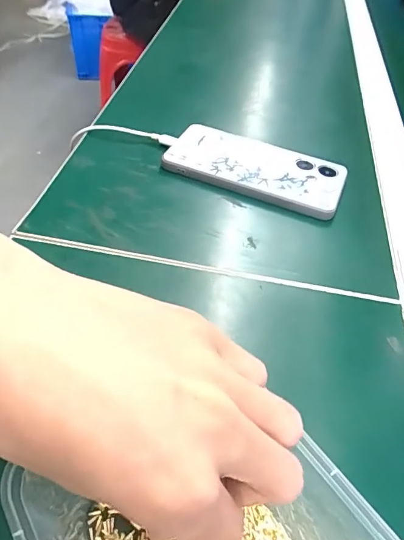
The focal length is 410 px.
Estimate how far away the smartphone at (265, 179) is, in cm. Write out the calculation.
Opposite edges: (173, 142), (341, 196)
Real span parallel to the image plane ≈ 17.1 cm
Apparent span = √((341 - 173)² + (196 - 142)²) = 176 px
Distance = focal length × real span / apparent span = 410 × 17.1 / 176 = 39.8 cm
